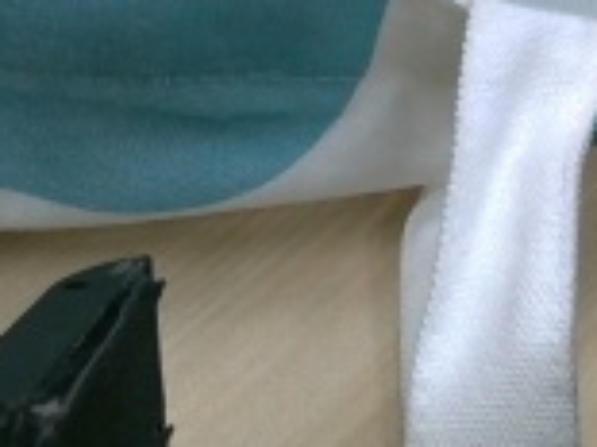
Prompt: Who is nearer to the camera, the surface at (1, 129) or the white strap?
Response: white strap

